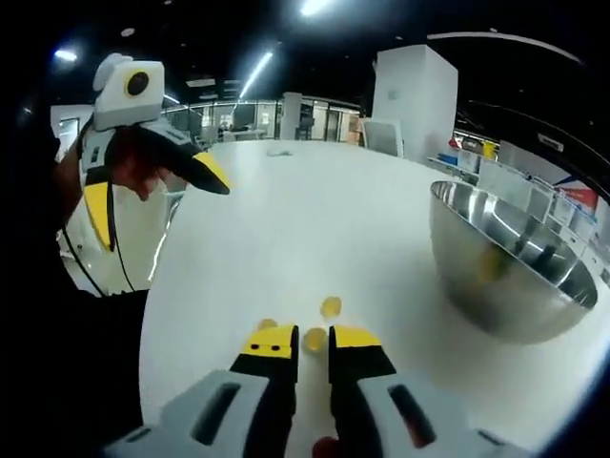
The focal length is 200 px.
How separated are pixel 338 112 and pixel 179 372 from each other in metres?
6.75

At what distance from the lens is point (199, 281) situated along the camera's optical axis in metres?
0.15

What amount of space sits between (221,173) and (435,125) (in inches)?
129.59

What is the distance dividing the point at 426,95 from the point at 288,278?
10.361ft

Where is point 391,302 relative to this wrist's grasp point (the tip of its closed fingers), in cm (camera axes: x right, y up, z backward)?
(5.1, -0.4, -2.0)

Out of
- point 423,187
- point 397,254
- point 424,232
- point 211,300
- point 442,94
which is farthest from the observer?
point 442,94

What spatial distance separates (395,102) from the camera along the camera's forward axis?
2519mm

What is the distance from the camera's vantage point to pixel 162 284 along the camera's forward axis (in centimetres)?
13.5

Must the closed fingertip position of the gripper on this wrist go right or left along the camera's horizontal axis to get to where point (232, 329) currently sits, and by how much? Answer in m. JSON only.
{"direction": "left", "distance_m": 0.066}

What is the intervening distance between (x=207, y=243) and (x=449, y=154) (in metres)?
3.01

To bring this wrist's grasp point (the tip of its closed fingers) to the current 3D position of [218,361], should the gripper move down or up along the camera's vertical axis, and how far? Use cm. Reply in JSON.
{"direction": "down", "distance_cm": 2.4}

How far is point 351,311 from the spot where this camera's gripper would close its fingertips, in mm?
20

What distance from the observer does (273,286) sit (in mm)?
156

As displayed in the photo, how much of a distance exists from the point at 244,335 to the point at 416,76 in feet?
10.96

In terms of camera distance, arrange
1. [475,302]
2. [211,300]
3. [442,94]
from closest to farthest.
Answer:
[475,302], [211,300], [442,94]

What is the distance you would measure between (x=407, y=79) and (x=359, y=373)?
3.41 meters

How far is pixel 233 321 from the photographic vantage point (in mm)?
121

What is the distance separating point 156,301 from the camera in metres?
0.12

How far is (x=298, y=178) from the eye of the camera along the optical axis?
17.68 inches

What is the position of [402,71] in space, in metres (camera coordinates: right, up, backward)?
(1.359, 2.448, -2.157)

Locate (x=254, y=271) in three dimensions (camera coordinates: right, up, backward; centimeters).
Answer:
(-5.3, -3.7, -17.0)

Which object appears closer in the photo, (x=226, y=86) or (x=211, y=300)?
(x=211, y=300)

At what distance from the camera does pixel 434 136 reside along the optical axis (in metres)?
2.44

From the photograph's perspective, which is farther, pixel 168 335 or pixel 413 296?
pixel 413 296

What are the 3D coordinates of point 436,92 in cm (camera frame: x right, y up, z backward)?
(182.8, 207.3, -208.1)

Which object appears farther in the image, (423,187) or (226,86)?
(226,86)

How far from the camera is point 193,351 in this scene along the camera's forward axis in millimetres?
93
